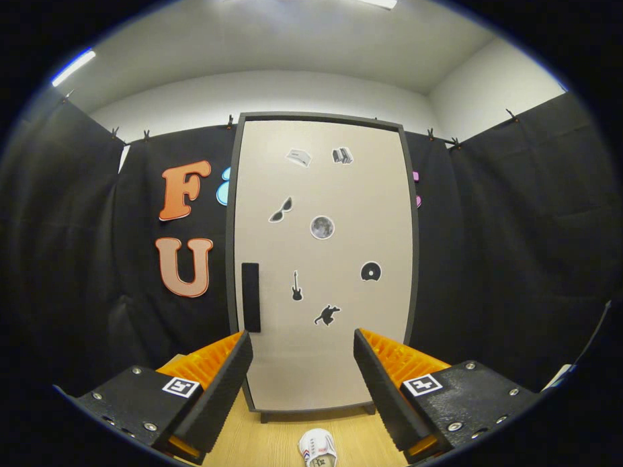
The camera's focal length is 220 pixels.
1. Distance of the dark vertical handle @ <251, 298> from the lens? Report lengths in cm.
The dark vertical handle @ <251, 298> lies at roughly 35.3 cm from the camera.
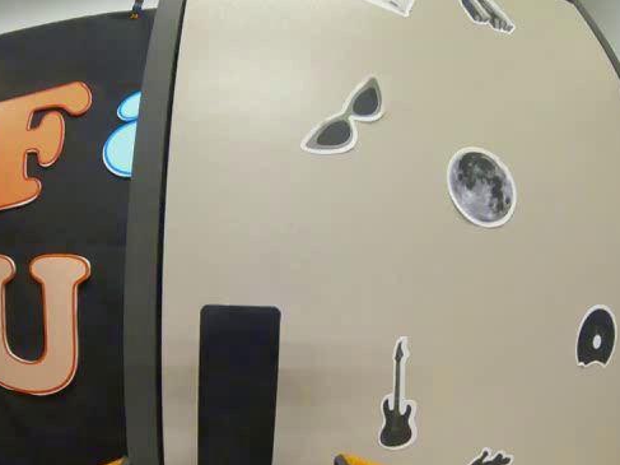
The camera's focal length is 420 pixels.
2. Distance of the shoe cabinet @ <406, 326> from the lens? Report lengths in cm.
The shoe cabinet @ <406, 326> lies at roughly 18.2 cm from the camera.
